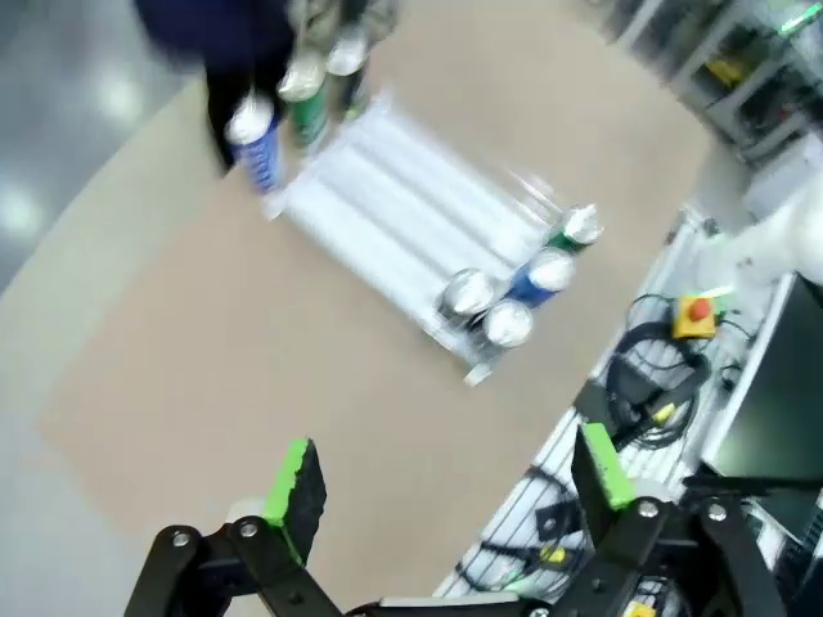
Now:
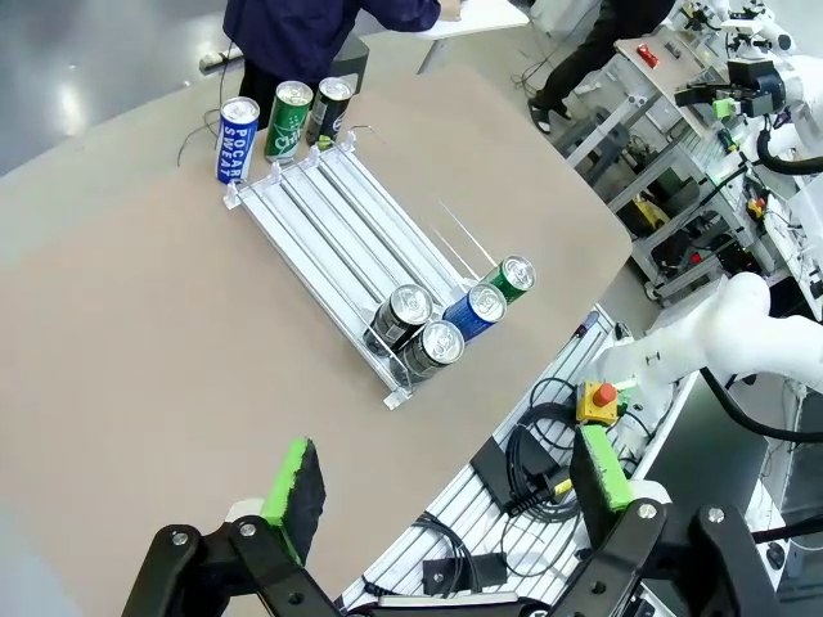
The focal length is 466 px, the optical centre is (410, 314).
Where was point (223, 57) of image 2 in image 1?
hidden
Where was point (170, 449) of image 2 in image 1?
[275, 468]
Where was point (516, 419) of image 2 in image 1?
[612, 352]
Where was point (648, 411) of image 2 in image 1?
[747, 315]
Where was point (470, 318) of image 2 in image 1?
[533, 290]
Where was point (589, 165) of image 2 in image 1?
[650, 30]
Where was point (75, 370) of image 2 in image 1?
[173, 419]
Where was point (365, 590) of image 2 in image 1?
[482, 547]
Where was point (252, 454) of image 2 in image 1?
[350, 456]
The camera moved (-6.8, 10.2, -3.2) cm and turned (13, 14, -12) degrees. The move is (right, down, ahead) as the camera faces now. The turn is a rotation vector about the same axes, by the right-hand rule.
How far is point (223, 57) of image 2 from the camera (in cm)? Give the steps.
Same point in image 1: hidden, so can't triangulate
Depth by eye ~ 187.2 cm
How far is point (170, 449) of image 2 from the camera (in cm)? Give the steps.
Same point in image 1: (275, 468)
Lens distortion: too large to triangulate
Depth by eye ~ 47.7 cm
